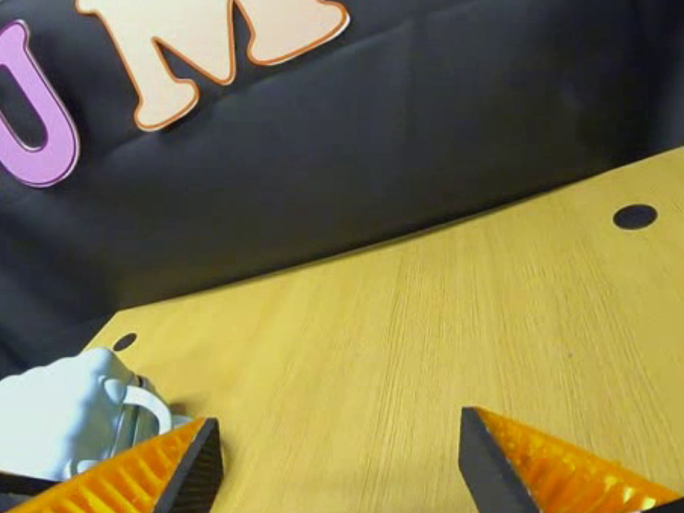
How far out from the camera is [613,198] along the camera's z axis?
22.91 inches

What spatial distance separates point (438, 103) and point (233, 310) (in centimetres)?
48.0

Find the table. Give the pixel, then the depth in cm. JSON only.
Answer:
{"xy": [575, 341], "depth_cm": 41.9}

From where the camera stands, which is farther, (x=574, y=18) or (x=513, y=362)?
(x=574, y=18)

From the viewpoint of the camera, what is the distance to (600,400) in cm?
34.8

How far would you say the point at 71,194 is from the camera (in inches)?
31.14

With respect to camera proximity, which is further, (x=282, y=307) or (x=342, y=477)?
(x=282, y=307)

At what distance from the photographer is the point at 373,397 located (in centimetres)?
48.2

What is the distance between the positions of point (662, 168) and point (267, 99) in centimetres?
58.6

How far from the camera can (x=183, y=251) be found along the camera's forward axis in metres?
0.830

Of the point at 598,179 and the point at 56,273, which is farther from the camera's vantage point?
the point at 56,273

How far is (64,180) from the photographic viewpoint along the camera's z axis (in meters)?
0.778

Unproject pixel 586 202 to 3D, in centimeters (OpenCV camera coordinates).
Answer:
(33.6, -7.9, 60.7)

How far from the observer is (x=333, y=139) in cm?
67.9

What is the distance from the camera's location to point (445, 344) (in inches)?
19.96

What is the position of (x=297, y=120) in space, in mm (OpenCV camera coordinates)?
(-63, -219, 669)

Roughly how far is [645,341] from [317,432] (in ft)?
1.081

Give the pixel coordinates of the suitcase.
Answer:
[53,424]

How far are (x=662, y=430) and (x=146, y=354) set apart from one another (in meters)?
0.739
